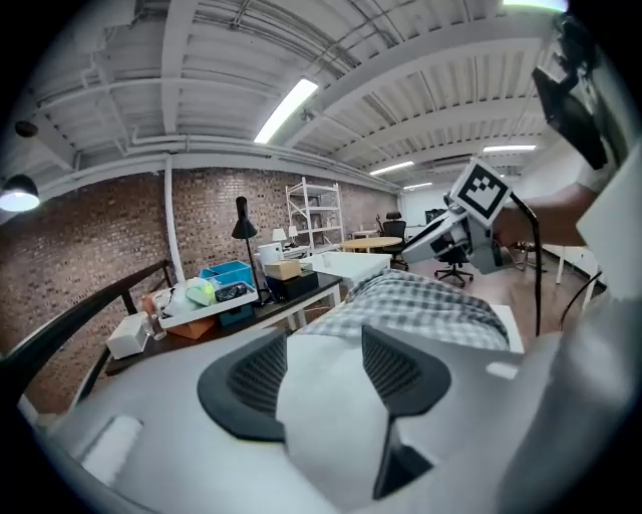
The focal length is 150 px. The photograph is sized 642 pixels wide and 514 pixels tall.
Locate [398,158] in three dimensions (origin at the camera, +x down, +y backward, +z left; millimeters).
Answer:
(-2880, -3856, -2189)

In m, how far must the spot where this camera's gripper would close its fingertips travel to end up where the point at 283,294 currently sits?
0.658

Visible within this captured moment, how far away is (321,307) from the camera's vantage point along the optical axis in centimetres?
198.6

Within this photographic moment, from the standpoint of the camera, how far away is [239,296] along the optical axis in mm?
555

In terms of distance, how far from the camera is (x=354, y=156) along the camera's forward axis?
3.259 m

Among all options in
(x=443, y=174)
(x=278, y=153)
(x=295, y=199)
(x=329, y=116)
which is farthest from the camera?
(x=443, y=174)

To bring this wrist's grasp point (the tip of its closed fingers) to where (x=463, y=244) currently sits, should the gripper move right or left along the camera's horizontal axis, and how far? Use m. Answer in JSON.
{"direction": "right", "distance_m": 0.202}

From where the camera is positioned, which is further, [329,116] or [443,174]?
[443,174]

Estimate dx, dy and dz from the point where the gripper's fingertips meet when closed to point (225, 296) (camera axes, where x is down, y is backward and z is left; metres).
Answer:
(0.114, -0.414, 0.403)

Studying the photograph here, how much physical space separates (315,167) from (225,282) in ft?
11.968

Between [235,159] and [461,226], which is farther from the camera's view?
[235,159]

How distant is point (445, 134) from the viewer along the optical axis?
7.849 feet

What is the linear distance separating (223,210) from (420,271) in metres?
3.861

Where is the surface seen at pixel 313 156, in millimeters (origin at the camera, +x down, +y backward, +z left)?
(-2055, -2858, 253)

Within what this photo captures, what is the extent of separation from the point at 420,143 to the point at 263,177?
3.947 meters

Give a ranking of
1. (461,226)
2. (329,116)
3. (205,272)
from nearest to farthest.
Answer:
(461,226)
(205,272)
(329,116)

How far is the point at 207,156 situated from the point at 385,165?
4.684 metres

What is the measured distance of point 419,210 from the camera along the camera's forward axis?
5.291m

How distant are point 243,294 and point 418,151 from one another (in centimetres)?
513.4

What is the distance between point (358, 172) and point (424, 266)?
3082 mm

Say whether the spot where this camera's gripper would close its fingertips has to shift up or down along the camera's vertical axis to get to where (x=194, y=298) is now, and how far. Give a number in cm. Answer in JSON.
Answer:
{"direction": "down", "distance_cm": 11.0}

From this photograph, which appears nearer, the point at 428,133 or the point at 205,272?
the point at 205,272

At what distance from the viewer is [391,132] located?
8.112 ft

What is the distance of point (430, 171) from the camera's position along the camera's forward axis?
4.190 metres

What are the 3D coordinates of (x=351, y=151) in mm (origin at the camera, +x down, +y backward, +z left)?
(-2476, -3216, -623)

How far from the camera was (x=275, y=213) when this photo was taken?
2.930 m

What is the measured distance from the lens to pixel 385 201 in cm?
612.1
